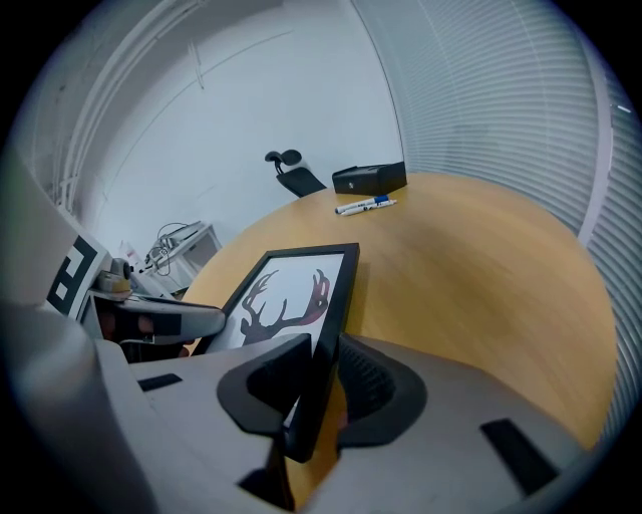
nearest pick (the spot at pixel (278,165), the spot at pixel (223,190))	The spot at pixel (278,165).
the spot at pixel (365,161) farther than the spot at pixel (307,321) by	106.7 cm.
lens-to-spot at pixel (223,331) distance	13.8 cm.
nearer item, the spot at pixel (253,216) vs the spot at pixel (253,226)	The spot at pixel (253,226).
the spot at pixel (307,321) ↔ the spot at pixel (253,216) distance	167.3 cm.
